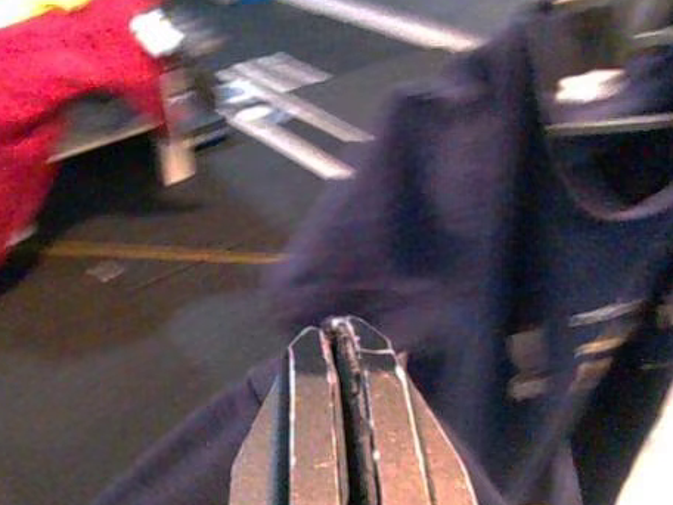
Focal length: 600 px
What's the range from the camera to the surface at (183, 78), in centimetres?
113.7 cm or so.
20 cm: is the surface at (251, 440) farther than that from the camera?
no
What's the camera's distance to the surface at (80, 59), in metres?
Close to 1.083 m.
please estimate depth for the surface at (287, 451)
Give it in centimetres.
Approximately 7.7 cm.
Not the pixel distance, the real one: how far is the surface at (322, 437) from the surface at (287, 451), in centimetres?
Best guess: 0.5 cm.
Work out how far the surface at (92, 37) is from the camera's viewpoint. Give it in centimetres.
I'd say 111.3 cm.
